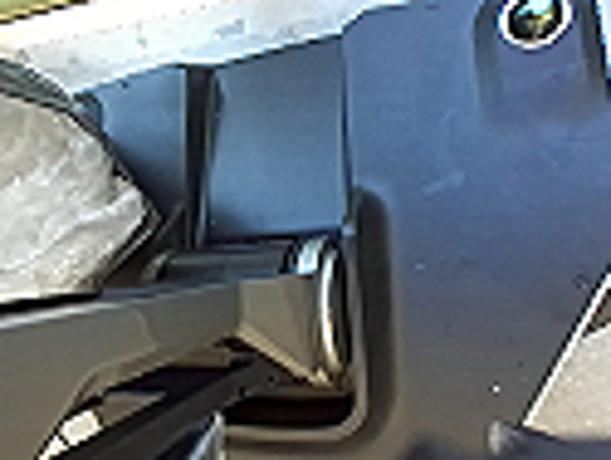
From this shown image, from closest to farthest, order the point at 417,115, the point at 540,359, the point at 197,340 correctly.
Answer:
the point at 197,340
the point at 540,359
the point at 417,115

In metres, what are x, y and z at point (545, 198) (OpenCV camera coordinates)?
(0.204, -0.027, 0.379)

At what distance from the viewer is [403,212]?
1.359ft

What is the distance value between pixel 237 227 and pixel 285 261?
0.150 metres

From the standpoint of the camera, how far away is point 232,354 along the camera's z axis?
1.010 ft

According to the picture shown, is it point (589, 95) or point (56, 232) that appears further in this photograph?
point (589, 95)

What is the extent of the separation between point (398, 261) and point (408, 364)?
3.62 inches

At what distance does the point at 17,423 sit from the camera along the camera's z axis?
6.15 inches

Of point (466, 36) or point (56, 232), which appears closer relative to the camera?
point (56, 232)

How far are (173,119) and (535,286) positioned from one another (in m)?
0.424

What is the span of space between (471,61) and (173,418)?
0.383 metres

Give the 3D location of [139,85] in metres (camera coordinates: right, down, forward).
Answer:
(-0.208, -0.181, 0.550)

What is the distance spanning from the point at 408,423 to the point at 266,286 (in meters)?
0.192

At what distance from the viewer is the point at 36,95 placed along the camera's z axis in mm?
299

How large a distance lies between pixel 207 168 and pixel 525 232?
13.65 inches

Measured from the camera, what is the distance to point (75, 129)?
30.5 centimetres

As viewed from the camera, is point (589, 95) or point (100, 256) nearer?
point (100, 256)

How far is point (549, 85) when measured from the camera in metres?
0.385

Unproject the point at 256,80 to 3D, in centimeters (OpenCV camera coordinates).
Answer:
(-5.8, -17.7, 52.3)

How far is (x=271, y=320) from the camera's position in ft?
1.027

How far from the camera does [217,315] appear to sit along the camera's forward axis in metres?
0.264

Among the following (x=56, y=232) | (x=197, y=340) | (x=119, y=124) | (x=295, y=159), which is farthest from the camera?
(x=119, y=124)

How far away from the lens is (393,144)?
1.401 feet
